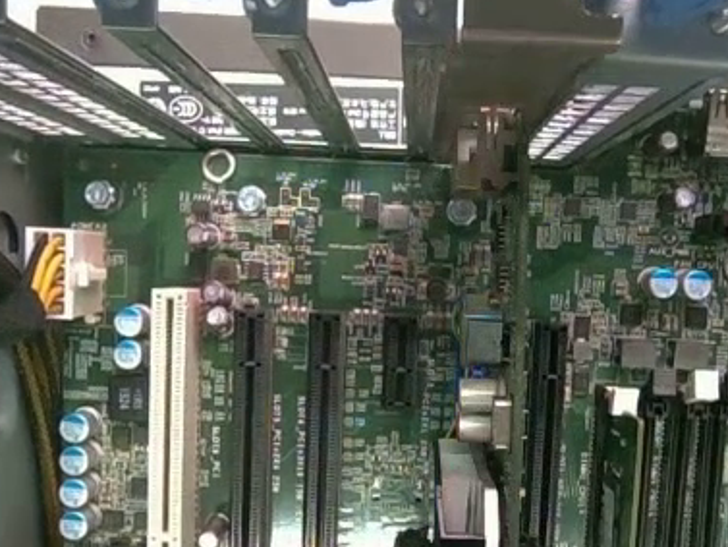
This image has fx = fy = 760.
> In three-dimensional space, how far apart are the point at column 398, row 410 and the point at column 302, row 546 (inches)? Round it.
2 in
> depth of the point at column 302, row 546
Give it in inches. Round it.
8 in
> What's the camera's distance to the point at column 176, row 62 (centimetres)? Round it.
13 cm
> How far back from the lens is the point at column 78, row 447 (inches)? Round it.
8 in
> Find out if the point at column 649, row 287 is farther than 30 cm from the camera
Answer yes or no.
no
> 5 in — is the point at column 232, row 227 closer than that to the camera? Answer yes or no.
no
